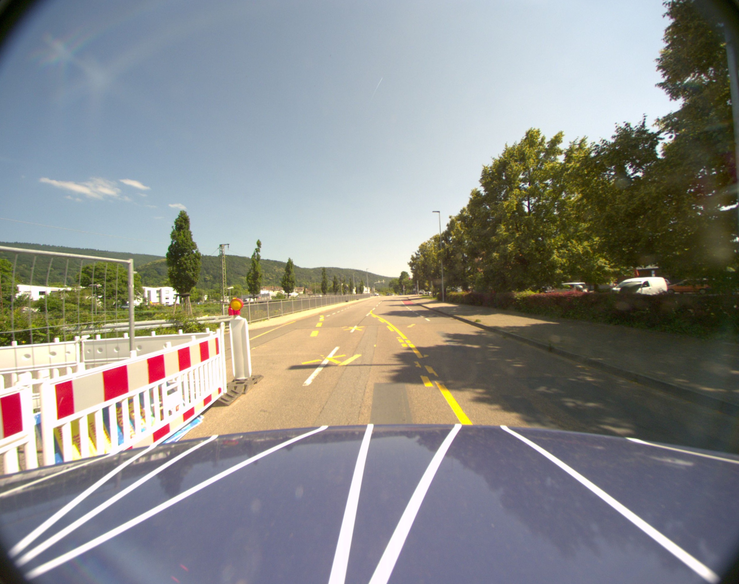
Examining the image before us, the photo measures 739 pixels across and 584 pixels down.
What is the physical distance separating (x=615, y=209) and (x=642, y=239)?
1682 millimetres

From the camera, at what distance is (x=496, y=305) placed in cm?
1583

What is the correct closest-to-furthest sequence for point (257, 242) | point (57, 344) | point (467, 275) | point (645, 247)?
point (645, 247)
point (57, 344)
point (257, 242)
point (467, 275)

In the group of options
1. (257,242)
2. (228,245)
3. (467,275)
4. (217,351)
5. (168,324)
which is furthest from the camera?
(228,245)

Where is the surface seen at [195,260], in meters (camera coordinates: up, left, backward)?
(1.79, 9.06, -13.38)

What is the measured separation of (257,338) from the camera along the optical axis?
1073 centimetres

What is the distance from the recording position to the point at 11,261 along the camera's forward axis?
60004mm

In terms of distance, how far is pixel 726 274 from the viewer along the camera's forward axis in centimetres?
719

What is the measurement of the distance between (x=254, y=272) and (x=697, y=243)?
73.9 feet

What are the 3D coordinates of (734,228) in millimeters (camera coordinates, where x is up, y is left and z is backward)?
(1421, -7812, -5575)

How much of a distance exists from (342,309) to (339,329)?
15.9 metres

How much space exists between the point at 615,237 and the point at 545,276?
23.7 feet

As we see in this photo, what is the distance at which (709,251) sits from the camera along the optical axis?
241 inches

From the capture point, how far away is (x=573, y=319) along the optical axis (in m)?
9.54

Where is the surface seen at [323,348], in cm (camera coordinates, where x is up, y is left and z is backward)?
(-166, 145, -800)

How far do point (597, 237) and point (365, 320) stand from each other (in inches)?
422

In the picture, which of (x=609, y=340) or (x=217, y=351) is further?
(x=609, y=340)

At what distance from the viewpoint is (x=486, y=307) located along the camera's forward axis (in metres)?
17.5

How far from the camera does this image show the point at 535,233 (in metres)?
14.4

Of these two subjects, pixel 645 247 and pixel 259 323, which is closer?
pixel 645 247

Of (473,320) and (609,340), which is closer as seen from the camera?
(609,340)

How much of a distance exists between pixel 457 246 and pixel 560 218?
1353 centimetres

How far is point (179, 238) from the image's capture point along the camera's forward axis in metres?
12.9
